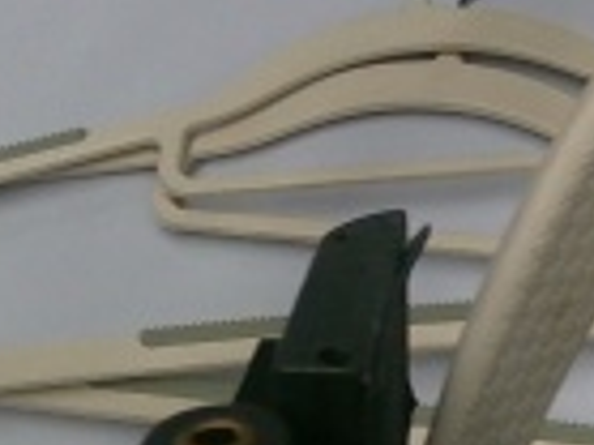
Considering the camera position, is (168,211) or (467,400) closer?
(467,400)

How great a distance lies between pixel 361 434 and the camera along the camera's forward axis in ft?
0.240

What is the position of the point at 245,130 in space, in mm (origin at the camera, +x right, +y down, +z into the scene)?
(-14, -28, 287)

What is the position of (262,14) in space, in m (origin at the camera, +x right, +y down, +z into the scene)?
(-0.010, -0.070, 0.320)

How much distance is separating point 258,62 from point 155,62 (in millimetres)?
34

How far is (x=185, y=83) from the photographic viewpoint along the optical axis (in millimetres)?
307

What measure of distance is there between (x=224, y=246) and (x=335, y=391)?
0.641 ft

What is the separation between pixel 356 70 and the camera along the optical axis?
29.4 cm

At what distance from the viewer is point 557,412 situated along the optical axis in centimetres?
22.0

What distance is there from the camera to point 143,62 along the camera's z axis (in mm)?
316

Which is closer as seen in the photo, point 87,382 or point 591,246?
point 591,246

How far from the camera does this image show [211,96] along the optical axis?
298mm

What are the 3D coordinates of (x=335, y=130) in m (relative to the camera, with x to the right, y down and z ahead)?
(0.013, -0.028, 0.285)

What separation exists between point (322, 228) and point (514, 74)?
0.082 meters

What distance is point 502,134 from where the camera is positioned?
10.74 inches

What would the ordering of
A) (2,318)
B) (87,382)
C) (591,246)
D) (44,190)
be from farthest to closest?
(44,190)
(2,318)
(87,382)
(591,246)

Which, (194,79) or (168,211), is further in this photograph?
(194,79)

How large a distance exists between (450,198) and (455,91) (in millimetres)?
38

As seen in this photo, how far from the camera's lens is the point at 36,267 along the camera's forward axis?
0.900 ft

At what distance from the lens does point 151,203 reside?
0.918 feet

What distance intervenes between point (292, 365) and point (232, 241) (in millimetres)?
194

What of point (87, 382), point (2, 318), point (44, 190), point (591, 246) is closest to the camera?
point (591, 246)

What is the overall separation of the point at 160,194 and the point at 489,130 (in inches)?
3.87
